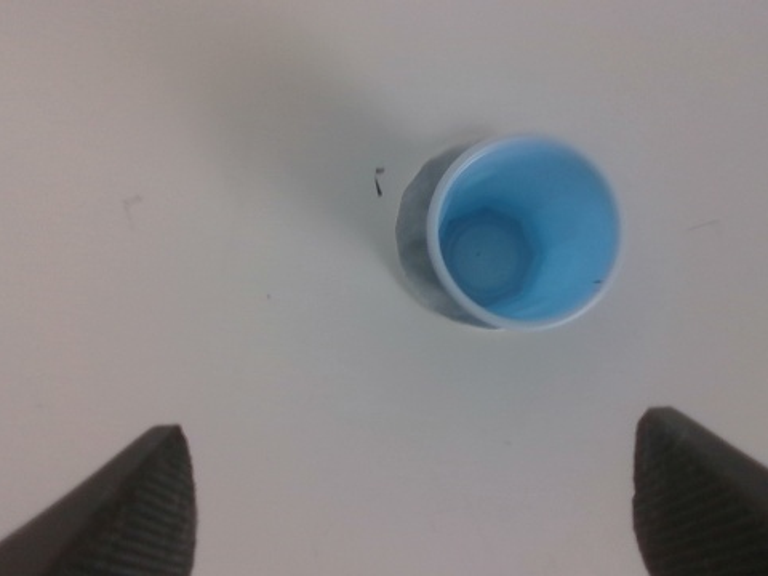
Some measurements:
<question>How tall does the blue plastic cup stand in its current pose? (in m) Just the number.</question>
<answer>0.060</answer>
